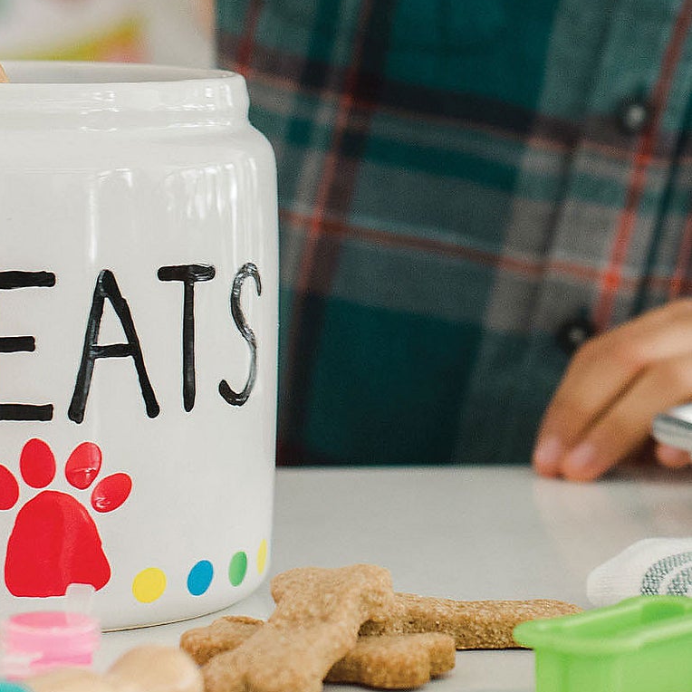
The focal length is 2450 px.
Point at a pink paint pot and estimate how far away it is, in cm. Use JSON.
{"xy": [47, 641], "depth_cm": 64.5}
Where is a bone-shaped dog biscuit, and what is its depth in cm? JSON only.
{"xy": [350, 668], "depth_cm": 66.4}
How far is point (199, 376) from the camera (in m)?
0.71
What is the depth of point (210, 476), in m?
0.71
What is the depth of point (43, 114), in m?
0.69
